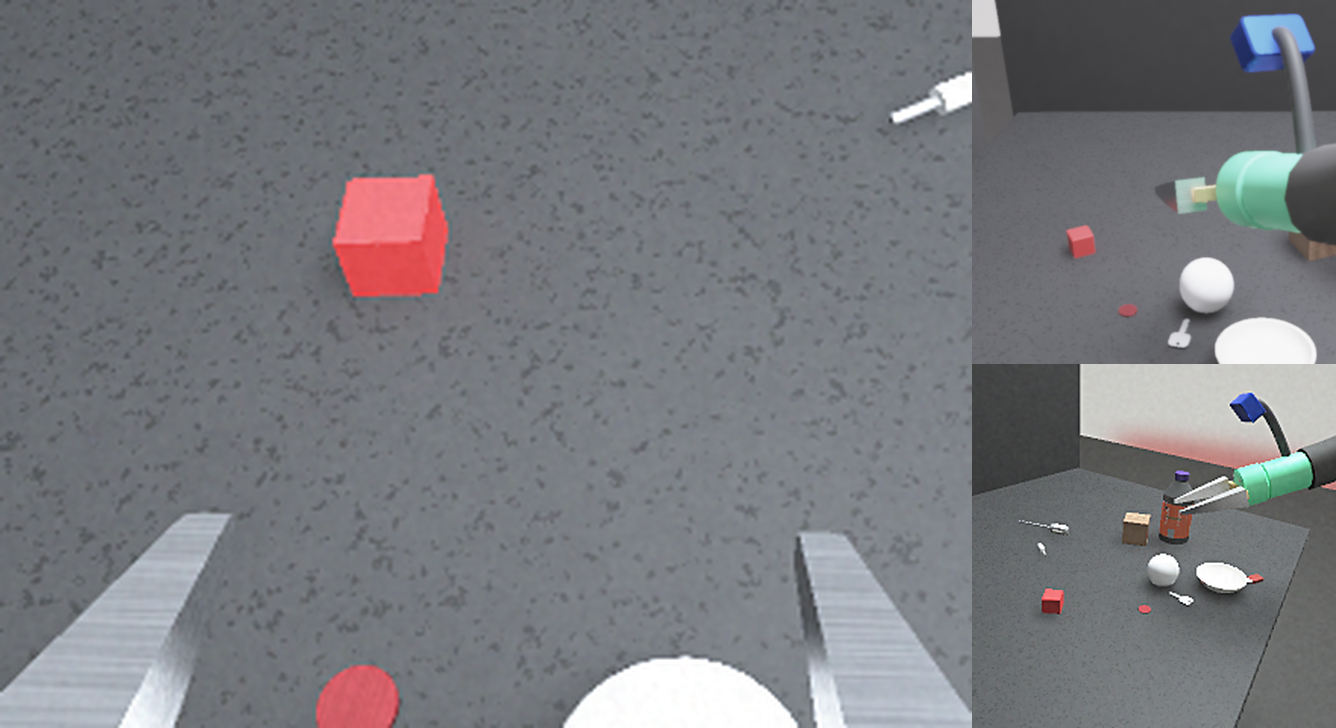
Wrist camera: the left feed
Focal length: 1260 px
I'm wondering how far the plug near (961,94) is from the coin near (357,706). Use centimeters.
26.3 cm
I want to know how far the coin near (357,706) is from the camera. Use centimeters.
31.8 cm
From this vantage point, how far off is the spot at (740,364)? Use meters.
0.358 m
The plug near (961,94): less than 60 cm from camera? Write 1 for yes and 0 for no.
1
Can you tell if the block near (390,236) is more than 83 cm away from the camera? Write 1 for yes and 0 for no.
0
